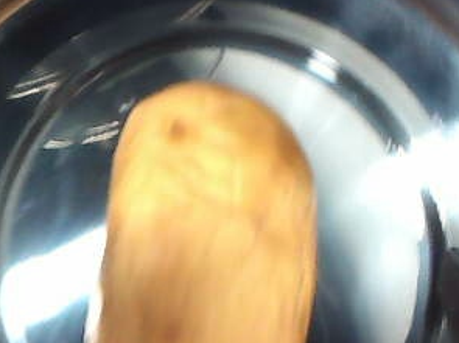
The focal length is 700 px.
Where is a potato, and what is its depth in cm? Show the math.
Location: (203, 278)
Edges: (100, 270), (314, 301)
Span in pixels = √((314 − 100)² + (301 − 270)²) = 216 px
True span ≈ 4.8 cm
Distance from the camera = focal length × true span ÷ span in pixels = 700 × 4.8 ÷ 216 = 15.6 cm
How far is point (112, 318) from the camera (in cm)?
15.4
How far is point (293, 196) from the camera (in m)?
0.156
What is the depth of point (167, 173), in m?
0.156
